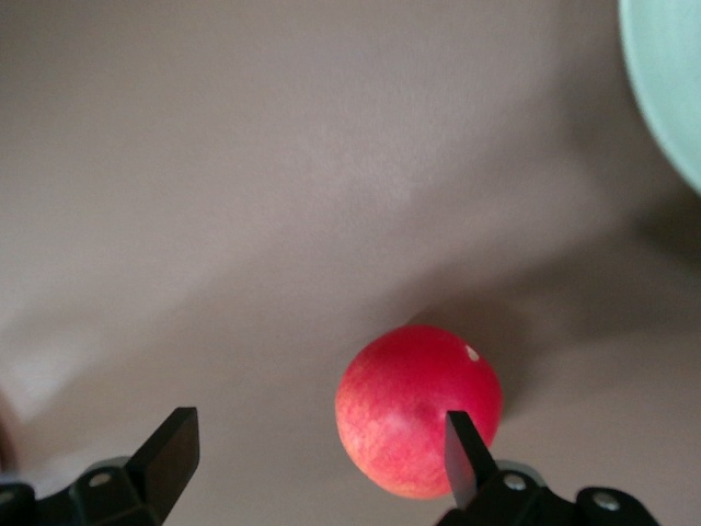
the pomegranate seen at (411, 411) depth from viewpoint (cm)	17.1
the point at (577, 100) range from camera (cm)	17.7
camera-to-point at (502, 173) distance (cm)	19.7
